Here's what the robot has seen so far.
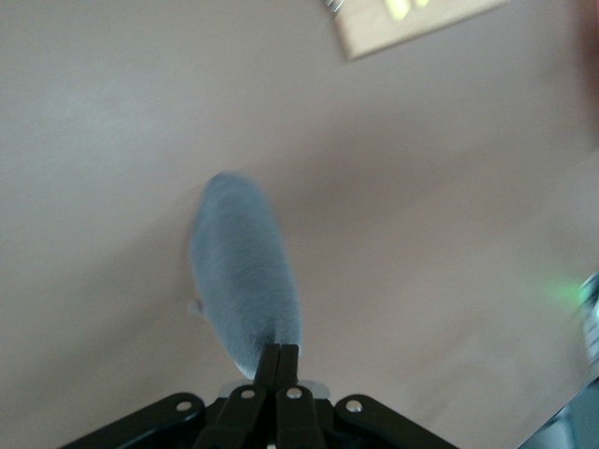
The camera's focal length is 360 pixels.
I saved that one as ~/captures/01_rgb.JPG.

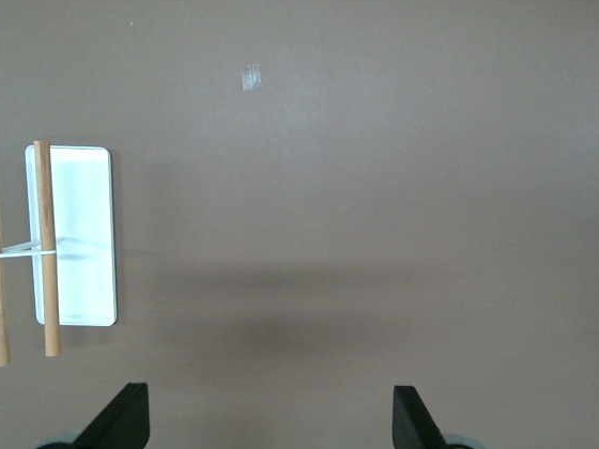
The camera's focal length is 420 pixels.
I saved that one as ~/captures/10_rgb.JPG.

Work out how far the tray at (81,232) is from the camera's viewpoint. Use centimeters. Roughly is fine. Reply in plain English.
From where the picture was taken, the tray at (81,232) is about 55cm away.
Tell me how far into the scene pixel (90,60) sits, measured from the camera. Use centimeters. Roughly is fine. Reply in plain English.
Pixel (90,60) sits 53cm from the camera.
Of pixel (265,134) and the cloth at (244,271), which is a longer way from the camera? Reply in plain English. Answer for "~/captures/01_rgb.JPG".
Measured from the camera, the farther of pixel (265,134) and the cloth at (244,271) is pixel (265,134).
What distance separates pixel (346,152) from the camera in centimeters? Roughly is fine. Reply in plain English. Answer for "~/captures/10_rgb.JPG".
Pixel (346,152) is at a depth of 55cm.
